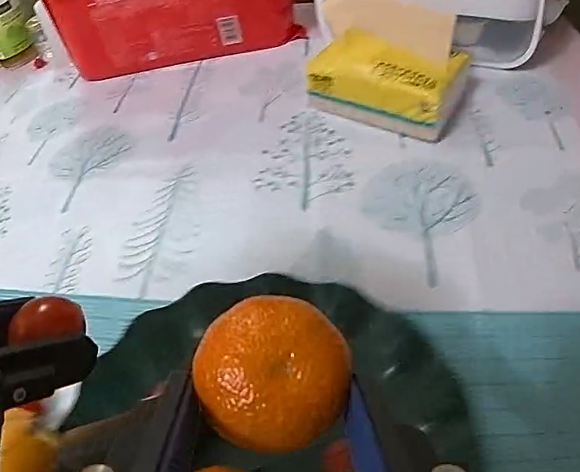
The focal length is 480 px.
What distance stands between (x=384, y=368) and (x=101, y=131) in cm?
39.1

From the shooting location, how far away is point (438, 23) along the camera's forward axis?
417mm

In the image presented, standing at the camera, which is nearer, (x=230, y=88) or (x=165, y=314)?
(x=165, y=314)

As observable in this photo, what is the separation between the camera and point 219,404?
0.345ft

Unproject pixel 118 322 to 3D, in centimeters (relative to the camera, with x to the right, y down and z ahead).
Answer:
(-12.4, 6.2, 32.7)

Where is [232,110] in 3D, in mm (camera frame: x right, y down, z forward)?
(-58, -130, 479)

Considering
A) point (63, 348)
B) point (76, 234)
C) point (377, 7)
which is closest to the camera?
point (63, 348)

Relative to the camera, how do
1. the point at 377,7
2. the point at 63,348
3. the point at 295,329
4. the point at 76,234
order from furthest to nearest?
the point at 377,7 → the point at 76,234 → the point at 63,348 → the point at 295,329

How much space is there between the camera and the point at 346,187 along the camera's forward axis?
38.8 cm

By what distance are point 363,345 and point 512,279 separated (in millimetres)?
124

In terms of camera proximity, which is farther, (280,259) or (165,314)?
(280,259)

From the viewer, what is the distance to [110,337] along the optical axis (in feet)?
1.048

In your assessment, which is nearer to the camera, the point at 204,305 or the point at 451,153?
the point at 204,305

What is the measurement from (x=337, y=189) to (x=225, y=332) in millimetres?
286

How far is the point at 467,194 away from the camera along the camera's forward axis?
36.9 centimetres

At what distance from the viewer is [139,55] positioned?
21.27 inches

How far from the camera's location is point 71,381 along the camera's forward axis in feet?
0.457

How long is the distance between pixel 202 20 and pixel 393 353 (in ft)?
1.416

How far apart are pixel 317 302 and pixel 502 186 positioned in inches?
7.70

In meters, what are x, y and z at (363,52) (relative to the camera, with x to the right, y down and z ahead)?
(0.067, -0.167, 0.410)

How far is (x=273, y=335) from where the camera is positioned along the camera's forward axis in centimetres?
10.9

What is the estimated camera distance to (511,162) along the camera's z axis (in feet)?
1.273

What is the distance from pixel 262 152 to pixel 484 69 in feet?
0.906
